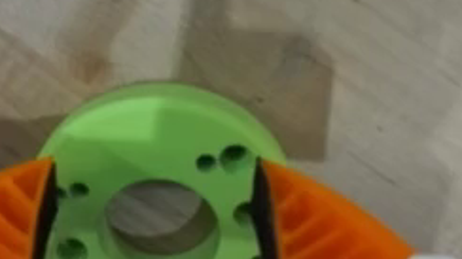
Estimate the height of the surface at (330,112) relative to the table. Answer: about 0.0 cm
